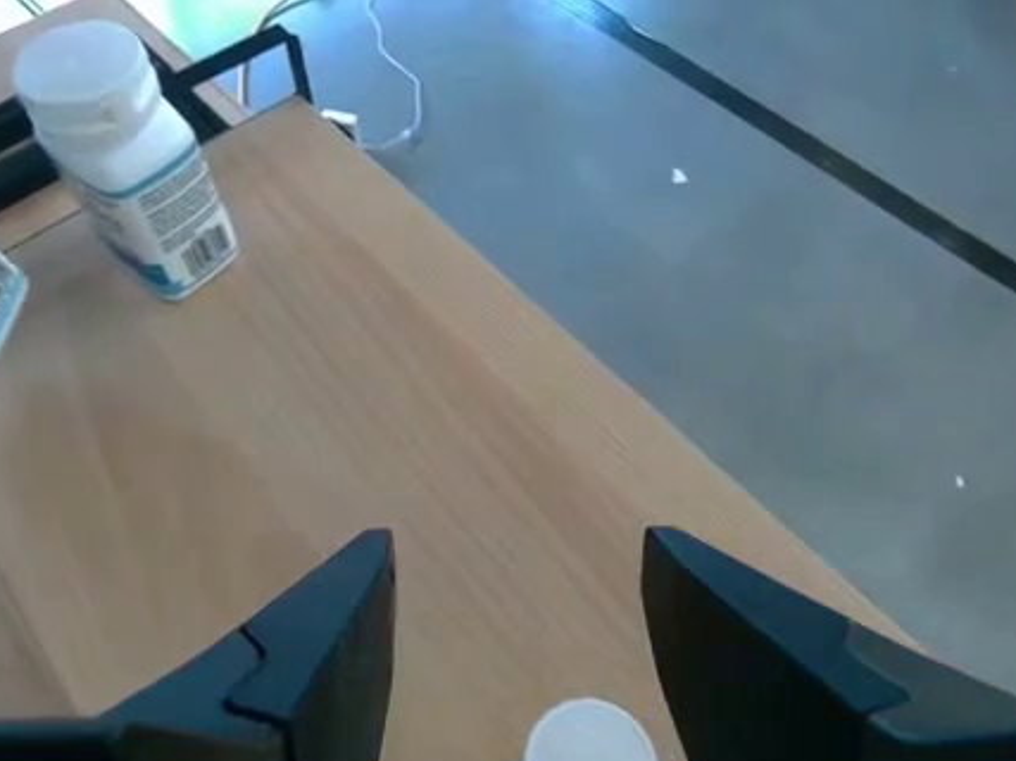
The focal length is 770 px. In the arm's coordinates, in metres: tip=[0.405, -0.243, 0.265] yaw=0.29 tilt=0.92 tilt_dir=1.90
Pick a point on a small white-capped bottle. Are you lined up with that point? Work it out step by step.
Small white-capped bottle: at (117, 139)
Where the gripper would land, going straight down: (516, 727)
Offset right in the picture ~ -0.119 m
Offset up in the picture ~ 0.160 m
Picture right, in the arm's axes = (cos(yaw), sin(yaw)) = (cos(0.29), sin(0.29)) = (0.958, 0.286)
Picture up, in the arm's axes = (-sin(yaw), cos(yaw)) = (-0.286, 0.958)
Move = offset right * picture right + offset up * picture up = -0.119 * (0.958, 0.286) + 0.160 * (-0.286, 0.958) = (-0.160, 0.119) m
New position = tip + move = (0.405, -0.243) + (-0.160, 0.119) = (0.245, -0.124) m
Length of the move = sqrt((-0.160)**2 + 0.119**2) = 0.199 m
Lined up (within 0.02 m)? 0.199 >= 0.02, so no
